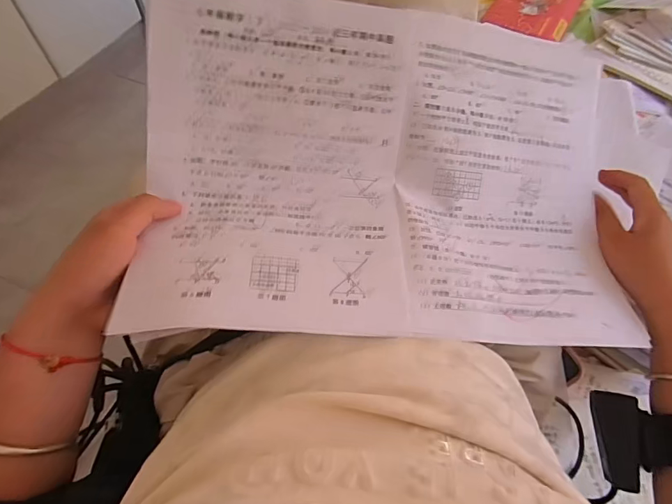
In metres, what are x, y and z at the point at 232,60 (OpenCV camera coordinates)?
(-0.077, -0.144, 0.314)

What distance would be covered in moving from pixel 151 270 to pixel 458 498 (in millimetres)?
223

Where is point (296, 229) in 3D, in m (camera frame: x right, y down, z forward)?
(-0.030, -0.018, 0.320)

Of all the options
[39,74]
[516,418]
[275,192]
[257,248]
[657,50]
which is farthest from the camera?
[39,74]

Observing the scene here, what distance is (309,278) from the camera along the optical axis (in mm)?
295

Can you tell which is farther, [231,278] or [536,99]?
[536,99]

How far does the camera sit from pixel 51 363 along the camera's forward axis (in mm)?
288

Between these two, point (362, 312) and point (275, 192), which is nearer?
point (362, 312)

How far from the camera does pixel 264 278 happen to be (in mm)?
290

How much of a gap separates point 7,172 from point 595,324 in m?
1.356

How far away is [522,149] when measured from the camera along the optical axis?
1.187 feet

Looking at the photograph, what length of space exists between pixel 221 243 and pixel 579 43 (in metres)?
0.900

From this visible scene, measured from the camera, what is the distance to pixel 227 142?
12.90 inches

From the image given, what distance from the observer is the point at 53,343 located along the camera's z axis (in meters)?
0.286

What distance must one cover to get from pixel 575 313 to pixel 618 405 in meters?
0.085

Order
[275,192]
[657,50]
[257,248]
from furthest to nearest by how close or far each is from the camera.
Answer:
1. [657,50]
2. [275,192]
3. [257,248]

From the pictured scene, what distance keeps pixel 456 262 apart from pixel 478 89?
148mm

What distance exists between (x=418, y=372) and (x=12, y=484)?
264 millimetres

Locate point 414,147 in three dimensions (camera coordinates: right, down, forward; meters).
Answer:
(0.065, -0.087, 0.341)

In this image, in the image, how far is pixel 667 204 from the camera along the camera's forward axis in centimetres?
46.7

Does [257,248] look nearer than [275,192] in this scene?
Yes

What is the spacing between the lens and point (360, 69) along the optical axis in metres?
0.323

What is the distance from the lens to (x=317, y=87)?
323 mm
